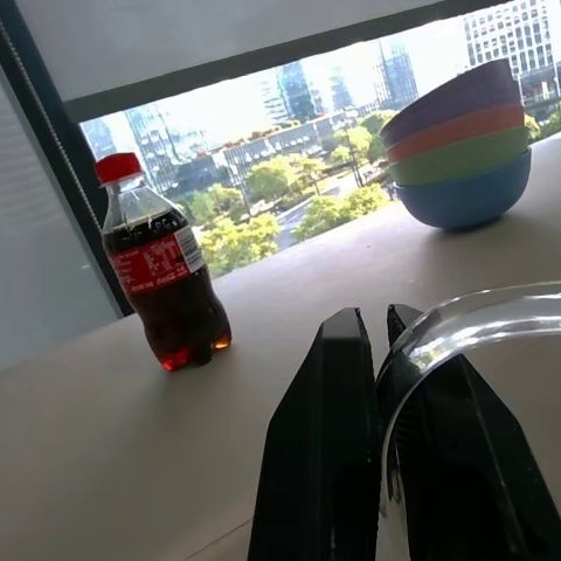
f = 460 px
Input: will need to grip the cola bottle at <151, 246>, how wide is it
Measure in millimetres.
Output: 56 millimetres
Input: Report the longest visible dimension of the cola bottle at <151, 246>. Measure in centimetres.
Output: 15 centimetres
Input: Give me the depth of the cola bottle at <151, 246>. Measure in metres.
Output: 0.29 metres
